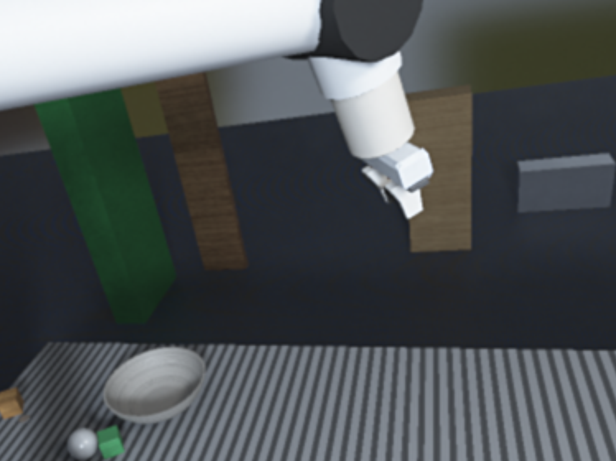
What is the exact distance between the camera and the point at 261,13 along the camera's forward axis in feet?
1.34

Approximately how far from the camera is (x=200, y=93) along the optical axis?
2.52 m

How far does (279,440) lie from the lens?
747mm

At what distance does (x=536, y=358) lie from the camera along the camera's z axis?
0.84m

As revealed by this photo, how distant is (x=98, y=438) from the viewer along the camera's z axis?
746mm

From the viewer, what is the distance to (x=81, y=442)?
28.77 inches

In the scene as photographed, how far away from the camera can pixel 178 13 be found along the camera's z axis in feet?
1.21

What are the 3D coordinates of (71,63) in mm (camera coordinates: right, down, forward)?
(-140, -99, 333)

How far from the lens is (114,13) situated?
1.124ft

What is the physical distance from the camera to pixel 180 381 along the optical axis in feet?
2.86
